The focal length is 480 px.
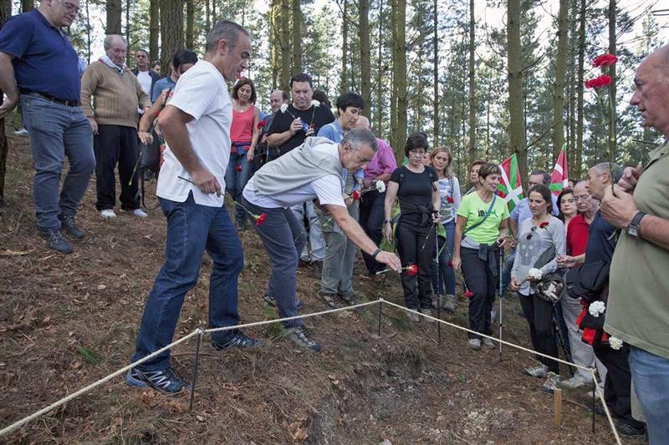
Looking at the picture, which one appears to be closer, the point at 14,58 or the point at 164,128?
the point at 164,128

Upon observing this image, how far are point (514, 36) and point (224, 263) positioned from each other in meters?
7.76

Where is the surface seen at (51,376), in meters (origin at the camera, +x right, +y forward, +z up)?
(-1.75, 2.99, -0.95)

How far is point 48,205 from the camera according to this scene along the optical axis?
431cm

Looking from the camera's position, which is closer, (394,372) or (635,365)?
(635,365)

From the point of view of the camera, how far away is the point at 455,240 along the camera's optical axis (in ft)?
18.2

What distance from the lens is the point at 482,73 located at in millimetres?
30641

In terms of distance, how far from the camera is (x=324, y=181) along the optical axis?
11.8ft

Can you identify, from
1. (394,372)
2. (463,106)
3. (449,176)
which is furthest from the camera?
(463,106)

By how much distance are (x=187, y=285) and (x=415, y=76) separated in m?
23.4

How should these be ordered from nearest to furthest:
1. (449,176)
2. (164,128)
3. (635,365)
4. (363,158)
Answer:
(635,365) → (164,128) → (363,158) → (449,176)

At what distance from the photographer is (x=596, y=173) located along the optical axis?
371 centimetres

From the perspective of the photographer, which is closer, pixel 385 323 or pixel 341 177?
pixel 341 177

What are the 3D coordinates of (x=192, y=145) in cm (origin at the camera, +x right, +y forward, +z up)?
(-86, 292, 47)

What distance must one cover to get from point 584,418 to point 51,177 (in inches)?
201

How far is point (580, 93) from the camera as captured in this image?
16.2m

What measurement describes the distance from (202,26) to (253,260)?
20622 mm

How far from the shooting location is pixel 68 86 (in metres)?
4.28

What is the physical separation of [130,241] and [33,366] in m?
2.35

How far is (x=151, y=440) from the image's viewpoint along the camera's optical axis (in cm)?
259

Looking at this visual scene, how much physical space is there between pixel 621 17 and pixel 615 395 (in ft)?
35.3

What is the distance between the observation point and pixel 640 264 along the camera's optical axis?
2.00 meters

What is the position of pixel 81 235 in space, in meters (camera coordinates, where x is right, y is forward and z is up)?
(-2.49, 4.76, -0.12)
